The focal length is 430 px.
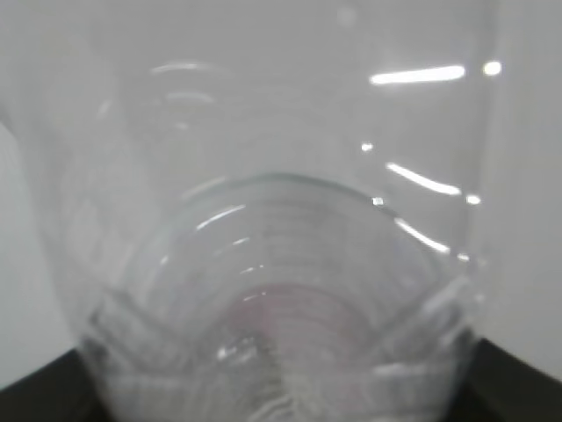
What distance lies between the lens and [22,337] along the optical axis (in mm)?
308

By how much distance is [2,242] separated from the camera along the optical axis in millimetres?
338

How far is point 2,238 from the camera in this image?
0.338 m

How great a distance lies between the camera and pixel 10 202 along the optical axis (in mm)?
332
